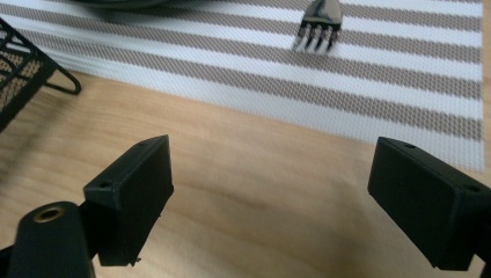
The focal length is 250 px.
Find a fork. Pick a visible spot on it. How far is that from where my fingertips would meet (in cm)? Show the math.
Where the fingertips would meet: at (264, 158), depth ~ 11.2 cm
Fork: at (320, 29), depth ~ 15.4 cm
Ahead = object depth - fingertip depth = 15.4 - 11.2 = 4.2 cm
Right of the fingertips ~ 3.7 cm
Down from the fingertips ~ -7.6 cm
Total distance = sqrt(ahead**2 + right**2 + down**2) = sqrt(4.2**2 + 3.7**2 + (-7.6)**2) = 9.4 cm
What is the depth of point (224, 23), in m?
0.170
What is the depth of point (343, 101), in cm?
13.2
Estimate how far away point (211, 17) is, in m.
0.175
